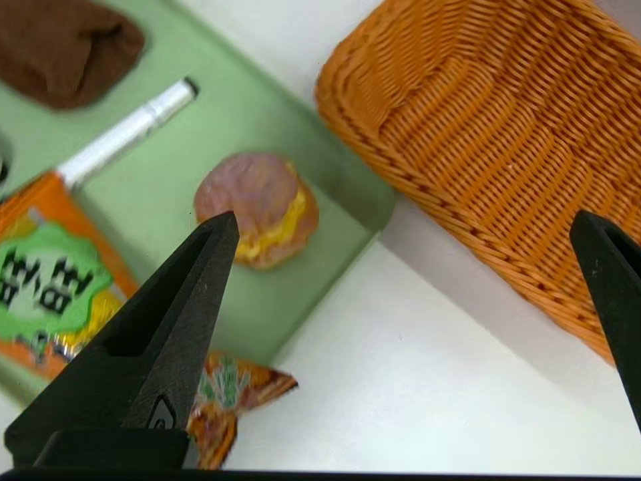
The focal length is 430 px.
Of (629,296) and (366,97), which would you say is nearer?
(629,296)

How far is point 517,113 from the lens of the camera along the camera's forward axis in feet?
1.127

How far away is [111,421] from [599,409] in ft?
1.183

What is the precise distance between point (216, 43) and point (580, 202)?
315 millimetres

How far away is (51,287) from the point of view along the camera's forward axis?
0.822 feet

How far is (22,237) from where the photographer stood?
0.864ft

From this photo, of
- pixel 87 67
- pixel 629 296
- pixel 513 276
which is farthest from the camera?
pixel 87 67

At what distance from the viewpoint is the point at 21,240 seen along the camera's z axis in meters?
0.263

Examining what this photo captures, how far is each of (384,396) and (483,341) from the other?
85 millimetres

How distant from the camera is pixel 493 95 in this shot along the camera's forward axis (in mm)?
345

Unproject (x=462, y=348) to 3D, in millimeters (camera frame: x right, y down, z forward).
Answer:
(105, 80, 311)

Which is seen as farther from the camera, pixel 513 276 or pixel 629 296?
pixel 513 276

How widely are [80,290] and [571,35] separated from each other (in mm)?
360

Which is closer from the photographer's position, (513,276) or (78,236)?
(513,276)

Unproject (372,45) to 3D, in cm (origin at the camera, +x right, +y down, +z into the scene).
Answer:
(3.3, -12.1, 26.6)

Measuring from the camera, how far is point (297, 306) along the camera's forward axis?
30.7 centimetres

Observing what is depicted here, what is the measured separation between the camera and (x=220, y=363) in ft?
0.810

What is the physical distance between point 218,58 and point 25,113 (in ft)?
0.452

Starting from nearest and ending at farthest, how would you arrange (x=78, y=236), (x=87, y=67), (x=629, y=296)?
(x=629, y=296)
(x=78, y=236)
(x=87, y=67)

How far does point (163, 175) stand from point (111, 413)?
27.6 centimetres

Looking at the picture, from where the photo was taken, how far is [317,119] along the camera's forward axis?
13.01 inches

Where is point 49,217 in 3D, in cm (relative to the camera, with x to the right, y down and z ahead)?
(-15.9, -1.4, 27.4)

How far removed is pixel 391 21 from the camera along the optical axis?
0.267 meters
